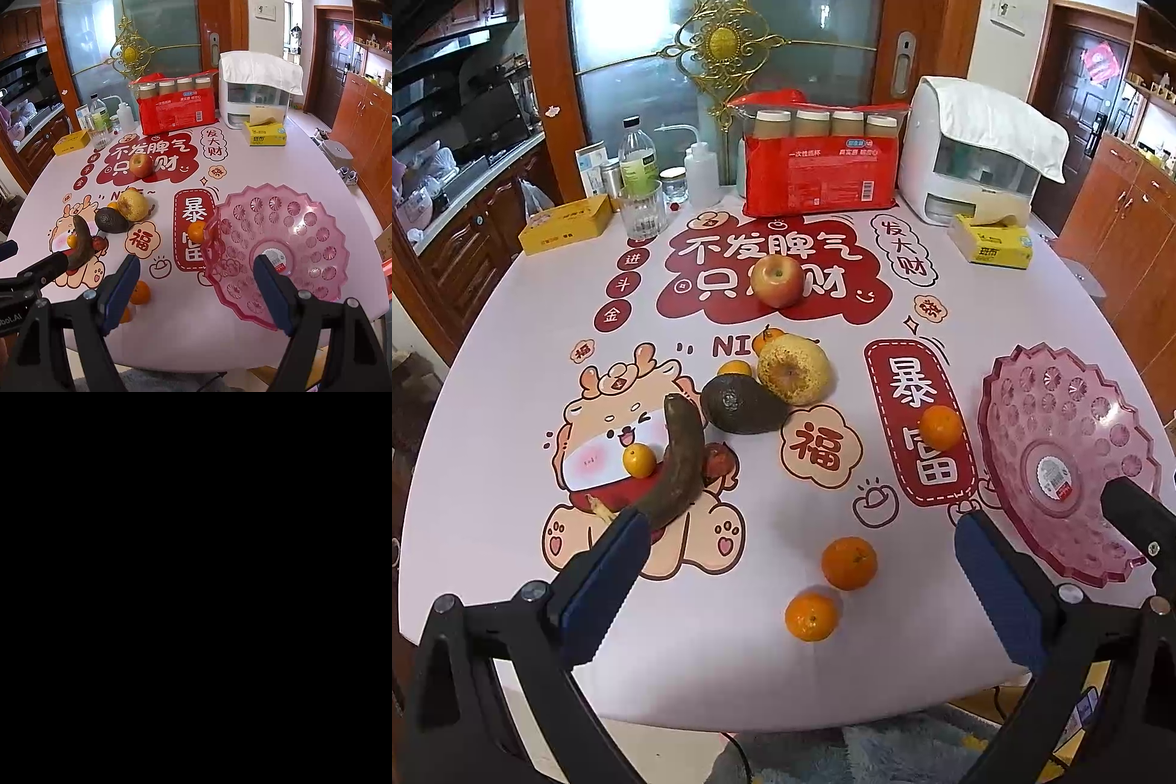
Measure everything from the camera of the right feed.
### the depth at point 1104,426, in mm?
About 328 mm

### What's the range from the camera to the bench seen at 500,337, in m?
About 0.447 m

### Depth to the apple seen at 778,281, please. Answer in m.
About 0.432 m

